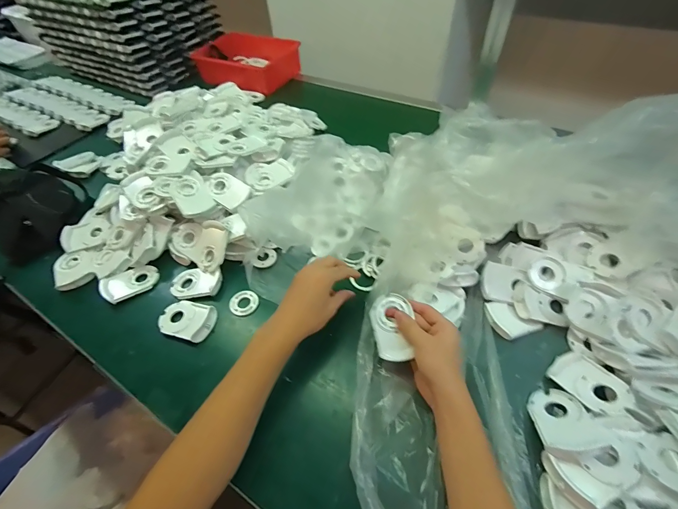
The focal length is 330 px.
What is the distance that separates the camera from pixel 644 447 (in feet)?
1.118

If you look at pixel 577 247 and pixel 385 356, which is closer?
pixel 385 356

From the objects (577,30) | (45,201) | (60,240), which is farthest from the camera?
(577,30)

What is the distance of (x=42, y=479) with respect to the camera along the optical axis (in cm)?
87.1

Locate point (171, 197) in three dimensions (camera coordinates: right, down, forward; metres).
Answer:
(-0.294, -0.100, 0.580)

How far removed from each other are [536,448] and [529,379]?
0.081 meters

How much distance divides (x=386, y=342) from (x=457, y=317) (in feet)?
0.397

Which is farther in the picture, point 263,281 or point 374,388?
point 263,281

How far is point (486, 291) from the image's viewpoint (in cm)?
49.1

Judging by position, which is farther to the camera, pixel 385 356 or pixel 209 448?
pixel 385 356

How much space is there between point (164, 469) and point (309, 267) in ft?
0.859

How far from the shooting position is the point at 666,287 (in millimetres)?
466

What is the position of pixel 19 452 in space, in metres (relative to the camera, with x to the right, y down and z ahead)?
(-0.904, 0.561, 0.935)

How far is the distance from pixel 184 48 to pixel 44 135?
0.497 meters

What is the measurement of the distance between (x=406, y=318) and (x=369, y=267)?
14.9 cm

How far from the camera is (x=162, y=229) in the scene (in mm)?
589

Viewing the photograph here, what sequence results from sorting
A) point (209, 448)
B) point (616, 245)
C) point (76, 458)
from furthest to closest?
1. point (76, 458)
2. point (616, 245)
3. point (209, 448)

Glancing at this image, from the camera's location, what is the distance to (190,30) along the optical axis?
1102 mm

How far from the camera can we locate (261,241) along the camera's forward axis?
0.554 meters

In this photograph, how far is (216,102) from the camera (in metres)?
0.809

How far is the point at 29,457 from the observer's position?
0.921 meters

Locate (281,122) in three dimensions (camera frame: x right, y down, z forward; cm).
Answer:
(-14.2, -32.7, 81.9)

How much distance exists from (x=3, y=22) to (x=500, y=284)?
8.011ft
